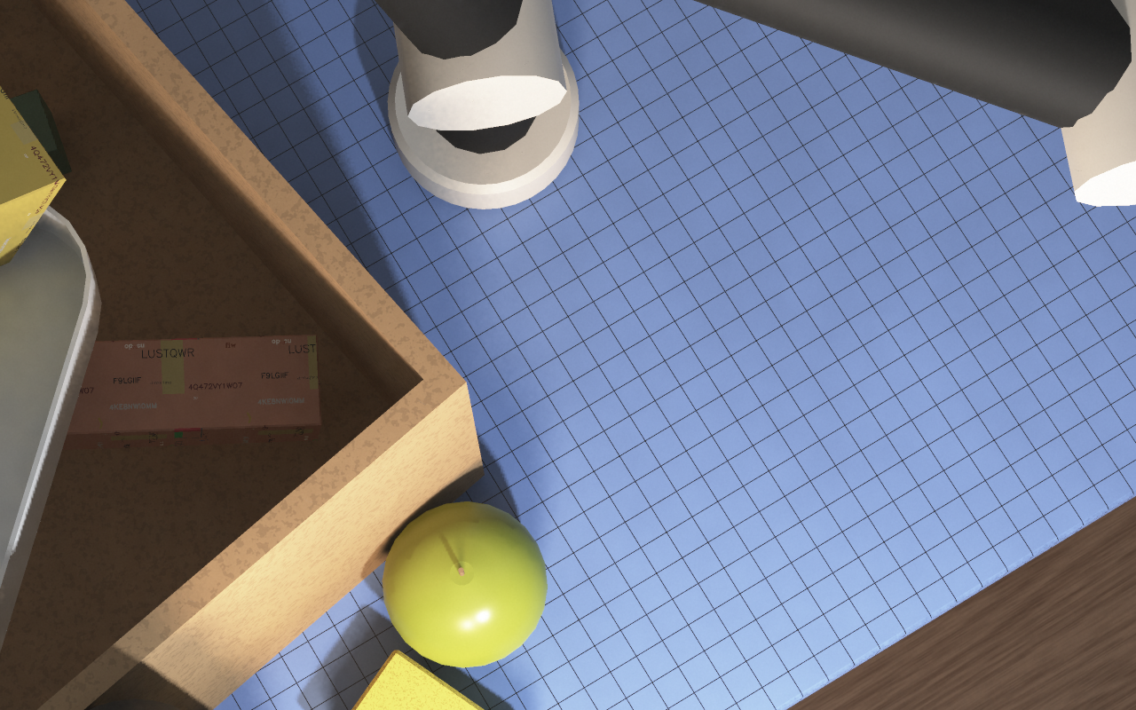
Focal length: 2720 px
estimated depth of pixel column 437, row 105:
1.25 m
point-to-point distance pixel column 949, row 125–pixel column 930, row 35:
0.38 m
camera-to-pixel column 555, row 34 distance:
1.26 m
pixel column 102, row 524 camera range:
1.36 m
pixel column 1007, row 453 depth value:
1.37 m
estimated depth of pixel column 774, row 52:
1.42 m
